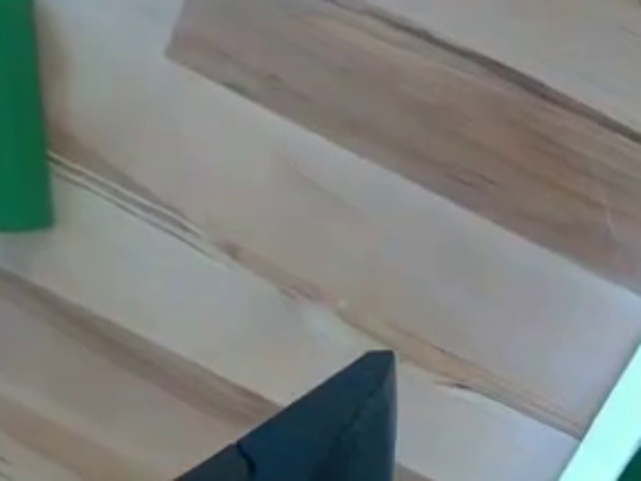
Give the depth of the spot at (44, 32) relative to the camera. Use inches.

10.1 in

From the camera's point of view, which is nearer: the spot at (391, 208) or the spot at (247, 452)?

The spot at (247, 452)

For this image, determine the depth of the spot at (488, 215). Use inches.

8.8 in

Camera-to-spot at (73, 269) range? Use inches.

10.6 in

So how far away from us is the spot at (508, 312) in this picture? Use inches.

9.0 in

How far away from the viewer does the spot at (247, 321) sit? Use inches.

10.0 in

